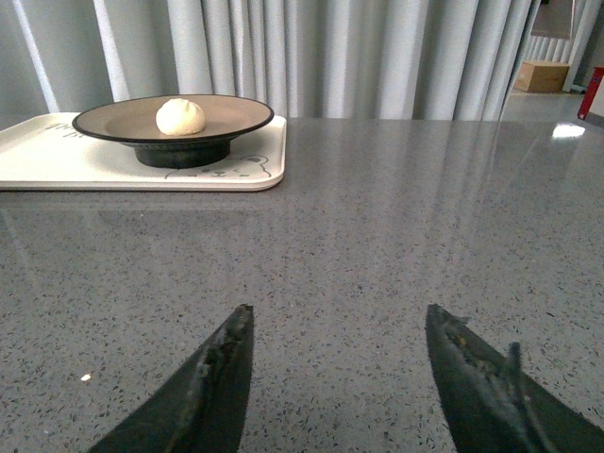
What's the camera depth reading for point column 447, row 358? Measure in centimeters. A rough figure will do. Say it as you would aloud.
Eight centimetres.

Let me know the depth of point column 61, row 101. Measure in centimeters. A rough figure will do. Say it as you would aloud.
Sixty-two centimetres.

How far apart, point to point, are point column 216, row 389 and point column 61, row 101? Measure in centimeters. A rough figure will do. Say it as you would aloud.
Seventy-two centimetres.

